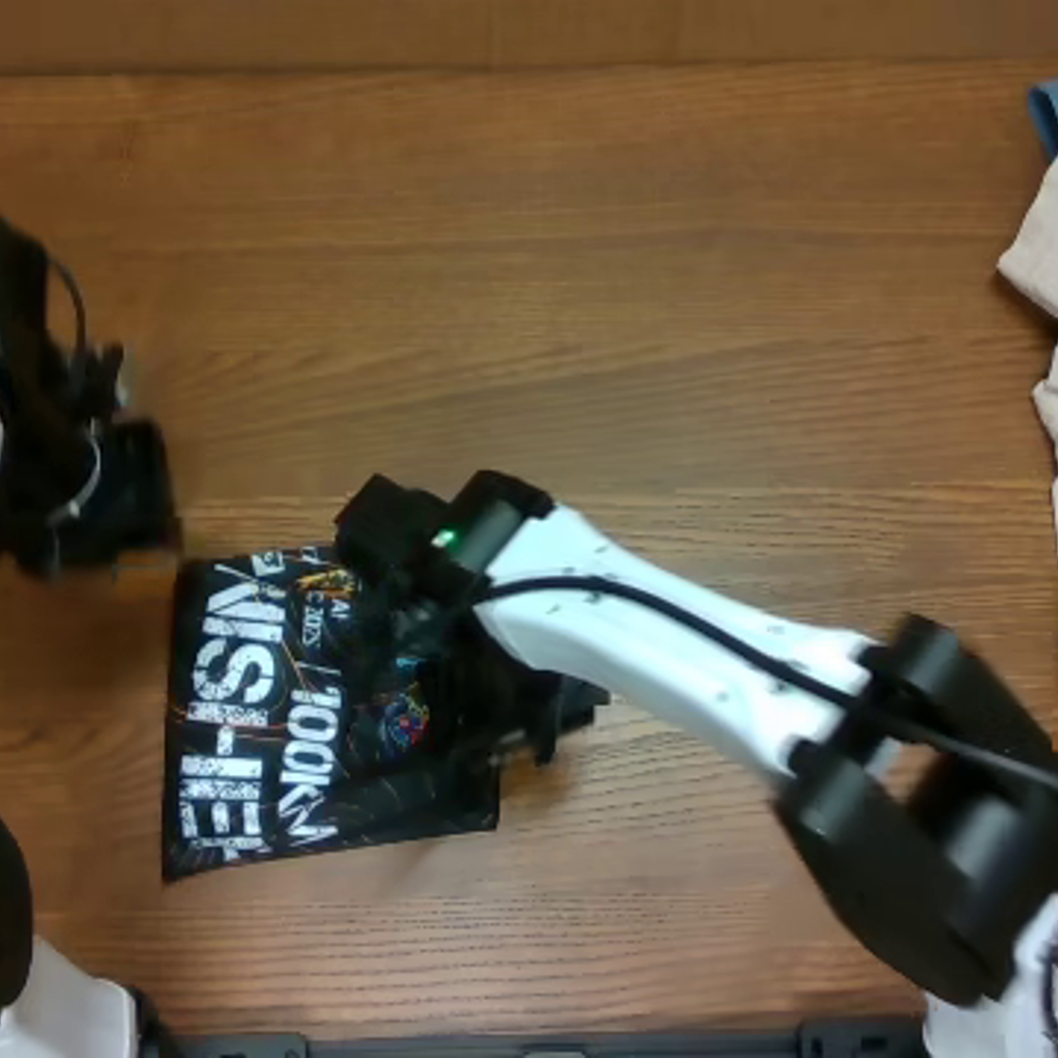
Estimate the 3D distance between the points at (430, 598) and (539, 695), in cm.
14.6
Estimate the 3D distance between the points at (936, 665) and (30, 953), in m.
0.348
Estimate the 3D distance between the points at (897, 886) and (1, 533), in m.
0.498
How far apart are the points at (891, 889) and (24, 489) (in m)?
0.443
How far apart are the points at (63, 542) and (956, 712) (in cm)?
46.5
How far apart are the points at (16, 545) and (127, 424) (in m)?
0.088
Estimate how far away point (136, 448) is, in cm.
72.7
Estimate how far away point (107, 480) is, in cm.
71.2
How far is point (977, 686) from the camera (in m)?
0.474
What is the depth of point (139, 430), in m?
0.730
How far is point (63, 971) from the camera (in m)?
0.611
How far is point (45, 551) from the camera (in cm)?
72.3
